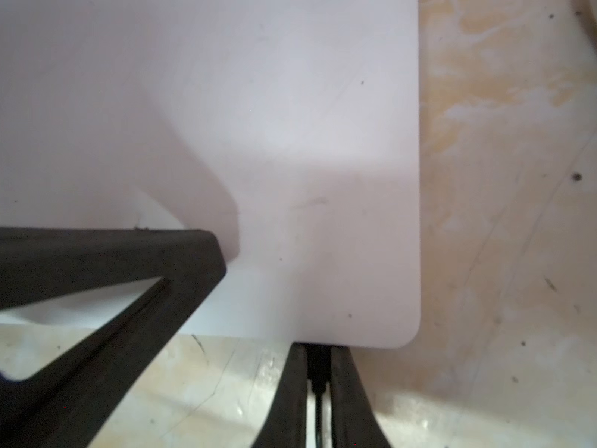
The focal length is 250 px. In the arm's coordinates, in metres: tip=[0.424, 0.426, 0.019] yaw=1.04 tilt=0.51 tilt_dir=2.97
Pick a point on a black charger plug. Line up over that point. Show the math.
Black charger plug: at (318, 366)
Spot straight below the gripper: (317, 363)
Gap right in the image ≈ 0.002 m
Gap up in the image ≈ 0.002 m
Image right, in the arm's axes = (cos(yaw), sin(yaw)) = (cos(1.04), sin(1.04)) = (0.506, 0.862)
Image up, in the arm's axes = (-sin(yaw), cos(yaw)) = (-0.862, 0.506)
Move = gap right · image right + gap up · image up = 0.002 · (0.506, 0.862) + 0.002 · (-0.862, 0.506) = (-0.001, 0.003) m
Target = tip + move = (0.424, 0.426) + (-0.001, 0.003) = (0.423, 0.429) m
Distance to move = √((-0.001)² + 0.003²) = 0.003 m
Lined up before moving (within 0.02 m)? 0.003 < 0.02, so yes
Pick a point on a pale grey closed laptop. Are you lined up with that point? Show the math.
Pale grey closed laptop: at (305, 155)
Spot straight below the gripper: (317, 363)
Gap right in the image ≈ -0.002 m
Gap up in the image ≈ 0.071 m
Image right, in the arm's axes = (cos(yaw), sin(yaw)) = (cos(1.04), sin(1.04)) = (0.506, 0.862)
Image up, in the arm's axes = (-sin(yaw), cos(yaw)) = (-0.862, 0.506)
Move = gap right · image right + gap up · image up = -0.002 · (0.506, 0.862) + 0.071 · (-0.862, 0.506) = (-0.062, 0.034) m
Target = tip + move = (0.424, 0.426) + (-0.062, 0.034) = (0.362, 0.460) m
Distance to move = √((-0.062)² + 0.034²) = 0.071 m
Lined up (within 0.02 m)? 0.071 ≥ 0.02, so no
